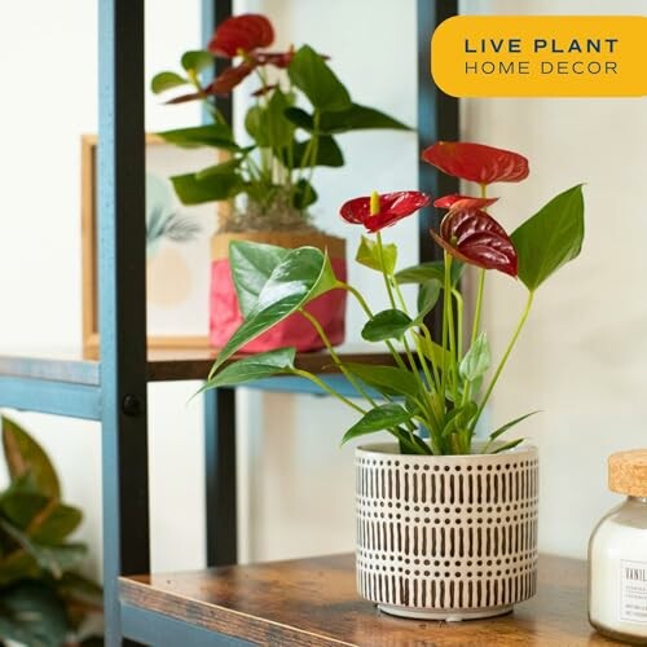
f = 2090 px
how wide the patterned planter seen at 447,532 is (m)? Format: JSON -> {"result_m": 0.13}
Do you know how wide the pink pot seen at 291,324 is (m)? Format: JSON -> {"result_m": 0.12}
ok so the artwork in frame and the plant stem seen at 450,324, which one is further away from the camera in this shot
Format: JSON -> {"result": "artwork in frame"}
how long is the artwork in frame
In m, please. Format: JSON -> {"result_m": 0.22}
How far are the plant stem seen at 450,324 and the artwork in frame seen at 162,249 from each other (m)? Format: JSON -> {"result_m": 0.64}
